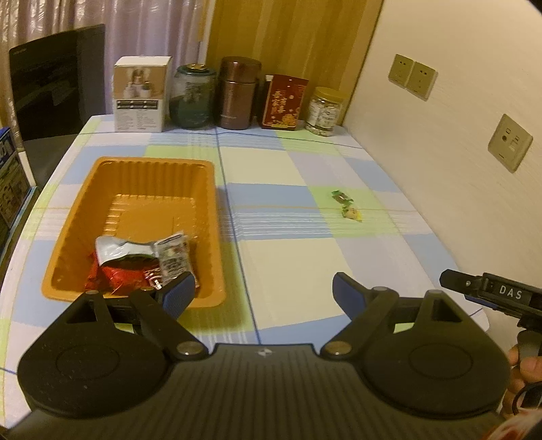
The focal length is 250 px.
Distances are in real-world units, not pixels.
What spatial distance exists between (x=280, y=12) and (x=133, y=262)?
71.1cm

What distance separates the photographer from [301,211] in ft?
1.57

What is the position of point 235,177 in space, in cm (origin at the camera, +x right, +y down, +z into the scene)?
(-5.8, -7.5, 51.7)

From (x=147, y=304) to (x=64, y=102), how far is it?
2.951 feet

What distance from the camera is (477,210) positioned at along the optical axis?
0.40m

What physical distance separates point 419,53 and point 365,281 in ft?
1.99

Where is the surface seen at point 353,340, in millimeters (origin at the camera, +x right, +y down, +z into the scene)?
(26, 36, 63)

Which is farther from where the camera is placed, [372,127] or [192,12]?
[192,12]

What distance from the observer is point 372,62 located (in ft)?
2.18

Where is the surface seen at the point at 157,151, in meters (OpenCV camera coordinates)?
(-0.242, -0.143, 0.533)

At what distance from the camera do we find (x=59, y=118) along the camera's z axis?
61.7 centimetres

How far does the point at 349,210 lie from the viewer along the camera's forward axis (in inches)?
19.42

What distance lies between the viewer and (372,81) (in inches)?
27.05

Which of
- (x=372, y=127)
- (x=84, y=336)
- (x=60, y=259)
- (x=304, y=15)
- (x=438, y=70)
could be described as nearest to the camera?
(x=84, y=336)

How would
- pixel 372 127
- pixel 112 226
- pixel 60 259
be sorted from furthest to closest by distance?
1. pixel 372 127
2. pixel 112 226
3. pixel 60 259

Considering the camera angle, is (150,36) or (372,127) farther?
(150,36)

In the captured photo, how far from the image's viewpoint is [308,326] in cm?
30.8

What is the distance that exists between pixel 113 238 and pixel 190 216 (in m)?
0.14

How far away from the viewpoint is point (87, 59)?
578mm

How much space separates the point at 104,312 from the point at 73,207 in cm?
30.0

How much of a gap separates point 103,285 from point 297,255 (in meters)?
0.29

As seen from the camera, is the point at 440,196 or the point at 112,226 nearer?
the point at 112,226

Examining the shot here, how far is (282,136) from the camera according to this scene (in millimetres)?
696
